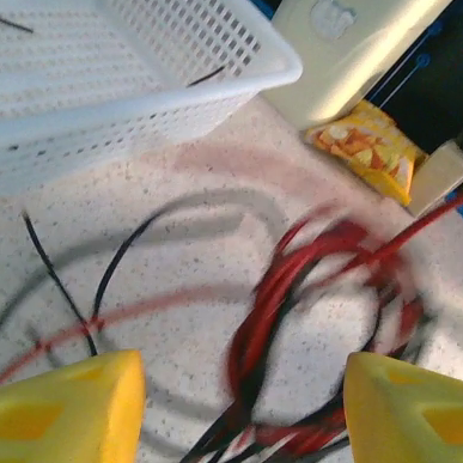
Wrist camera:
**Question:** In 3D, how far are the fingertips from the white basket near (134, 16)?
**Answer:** I'd put it at 43.9 centimetres.

